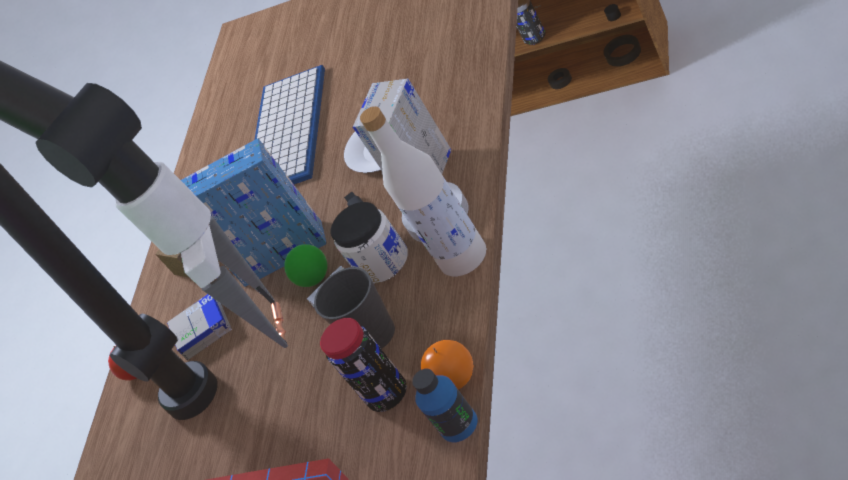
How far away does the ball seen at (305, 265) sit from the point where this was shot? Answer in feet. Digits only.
5.9
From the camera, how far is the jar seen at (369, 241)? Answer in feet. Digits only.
5.7
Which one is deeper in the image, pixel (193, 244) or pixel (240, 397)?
pixel (240, 397)
